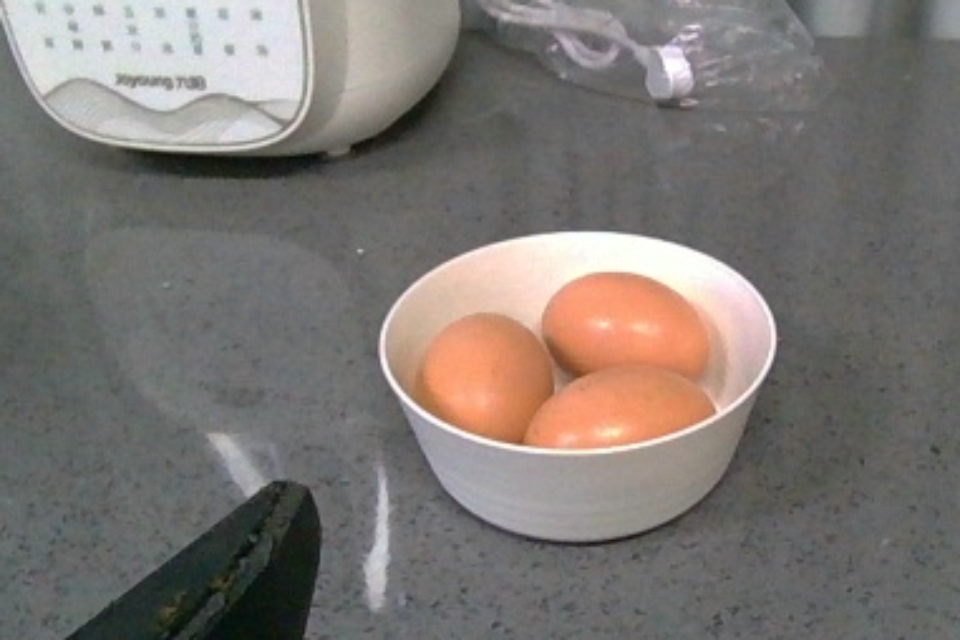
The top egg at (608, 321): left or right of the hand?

left

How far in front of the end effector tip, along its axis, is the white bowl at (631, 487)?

roughly 13.0 centimeters

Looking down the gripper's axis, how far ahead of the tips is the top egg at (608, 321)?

roughly 19.7 centimeters

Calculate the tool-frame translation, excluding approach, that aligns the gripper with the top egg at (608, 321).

left: 1.4 centimeters and down: 10.2 centimeters

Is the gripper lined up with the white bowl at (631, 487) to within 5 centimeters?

no

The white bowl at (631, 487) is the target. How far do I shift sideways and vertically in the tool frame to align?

left: 0.7 centimeters and down: 11.2 centimeters

